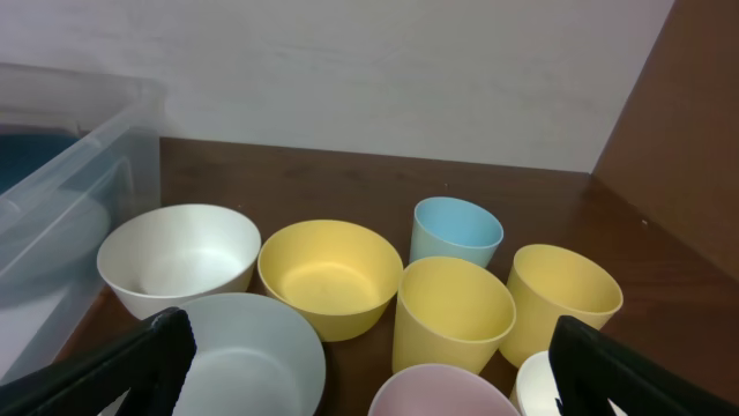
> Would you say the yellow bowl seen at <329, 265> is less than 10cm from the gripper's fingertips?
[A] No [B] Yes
A
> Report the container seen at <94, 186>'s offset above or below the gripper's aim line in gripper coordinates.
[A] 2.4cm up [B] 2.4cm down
B
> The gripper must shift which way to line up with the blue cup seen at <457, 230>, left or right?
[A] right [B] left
A
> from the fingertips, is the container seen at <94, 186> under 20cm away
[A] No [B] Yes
A
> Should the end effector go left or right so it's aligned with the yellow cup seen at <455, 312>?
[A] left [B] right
B
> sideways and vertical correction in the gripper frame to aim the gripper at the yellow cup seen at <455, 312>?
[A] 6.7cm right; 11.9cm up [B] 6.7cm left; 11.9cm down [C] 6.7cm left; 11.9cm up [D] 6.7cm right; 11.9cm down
D
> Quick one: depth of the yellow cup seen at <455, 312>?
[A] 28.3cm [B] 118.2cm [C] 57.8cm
A
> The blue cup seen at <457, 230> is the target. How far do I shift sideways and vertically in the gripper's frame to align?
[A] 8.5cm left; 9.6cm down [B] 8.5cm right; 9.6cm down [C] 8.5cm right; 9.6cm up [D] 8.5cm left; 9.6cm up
B
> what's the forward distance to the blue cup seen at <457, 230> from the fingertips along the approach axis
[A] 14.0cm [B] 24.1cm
B
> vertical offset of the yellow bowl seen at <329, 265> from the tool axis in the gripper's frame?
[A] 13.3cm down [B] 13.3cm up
A
